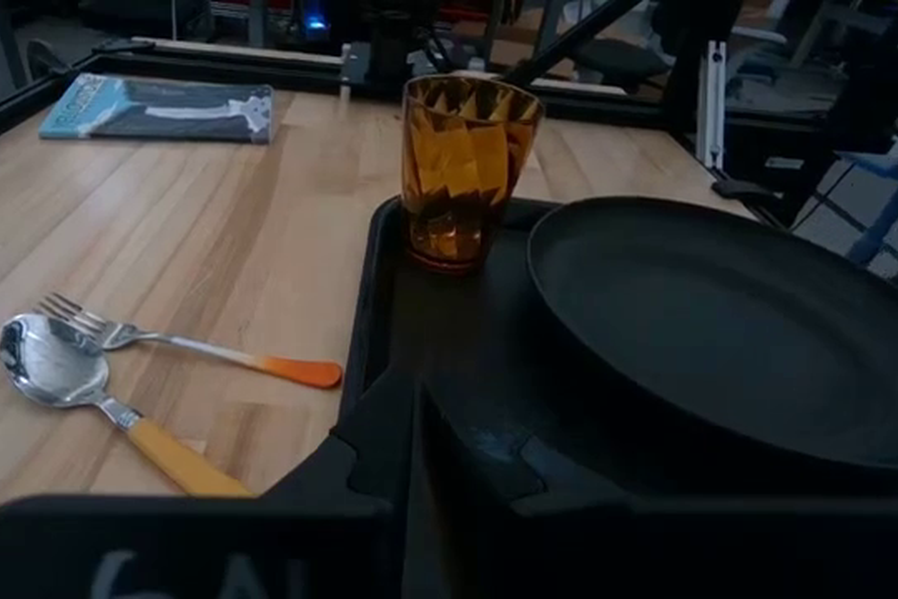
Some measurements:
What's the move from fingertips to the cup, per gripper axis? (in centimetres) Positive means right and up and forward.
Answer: 4.5, 0.8, 24.8
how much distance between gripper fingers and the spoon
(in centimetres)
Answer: 22.5
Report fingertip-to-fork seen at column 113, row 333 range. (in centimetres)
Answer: 24.6
